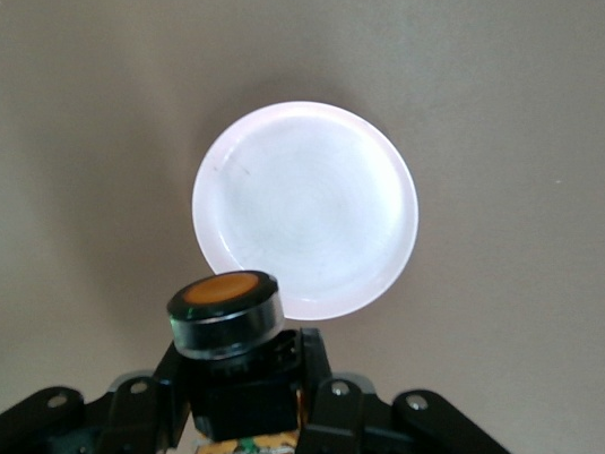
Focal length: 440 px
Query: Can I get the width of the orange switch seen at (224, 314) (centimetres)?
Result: 3.4 centimetres
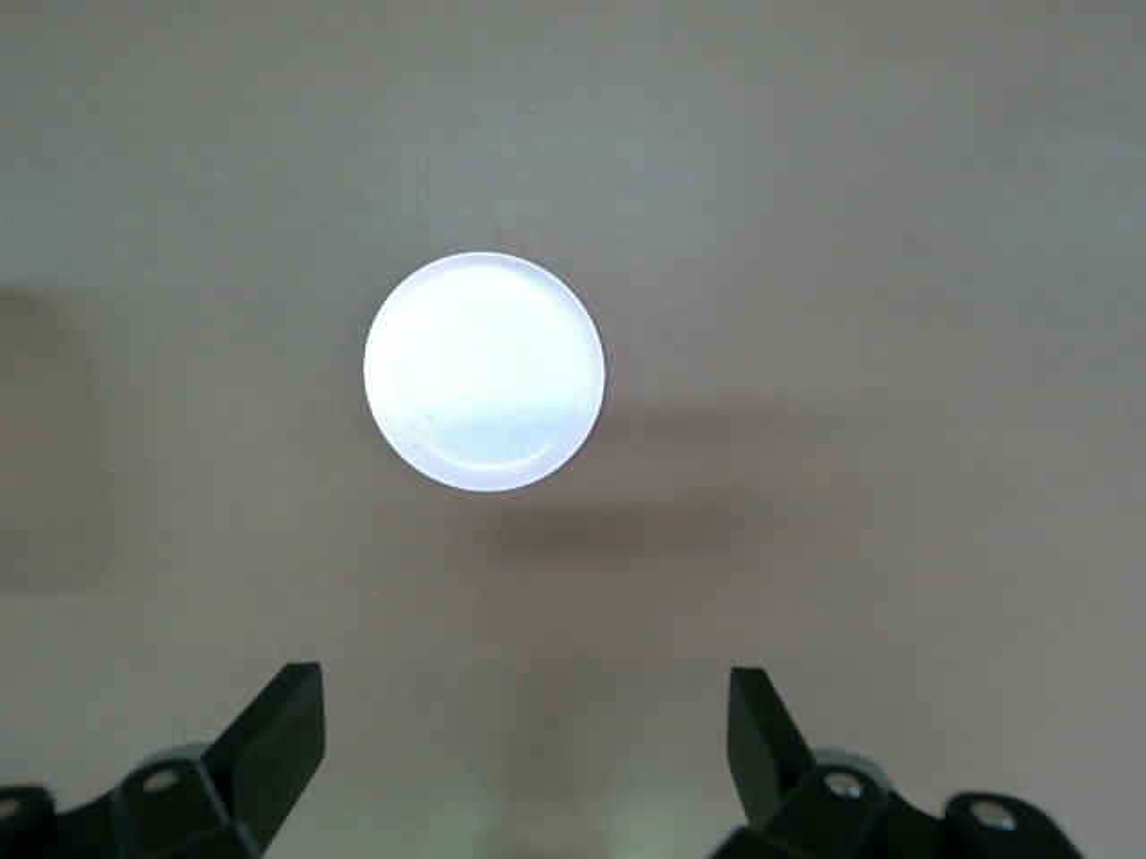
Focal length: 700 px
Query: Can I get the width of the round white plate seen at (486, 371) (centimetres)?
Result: 18.6 centimetres
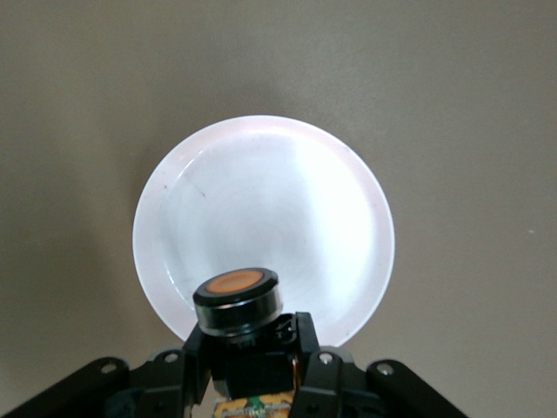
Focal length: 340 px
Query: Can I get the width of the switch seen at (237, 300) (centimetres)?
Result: 3.4 centimetres
